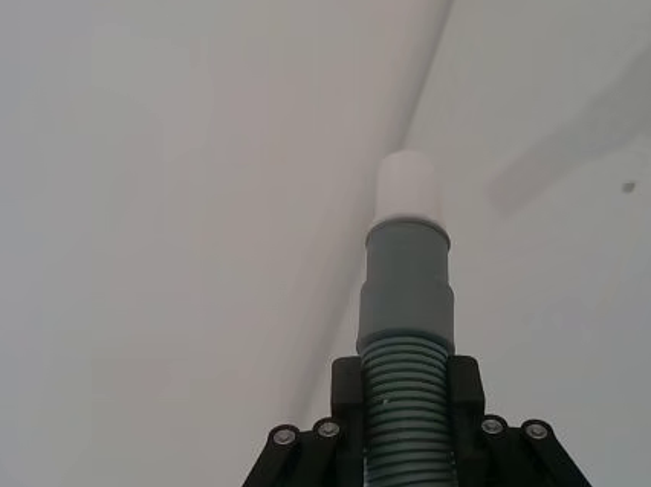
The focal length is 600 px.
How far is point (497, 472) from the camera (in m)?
0.133
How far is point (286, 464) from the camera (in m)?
0.141
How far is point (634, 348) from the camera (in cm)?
23.6
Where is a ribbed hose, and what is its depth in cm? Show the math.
Pixel: (410, 446)
Endpoints: (368, 420), (447, 418)
Size in pixels = sqrt((447 - 368)^2 + (420 - 418)^2) = 79 px
Physical size ≈ 2.0 cm
Depth = focal length * physical size / size in pixels = 600 * 2.0 / 79 = 15.2 cm
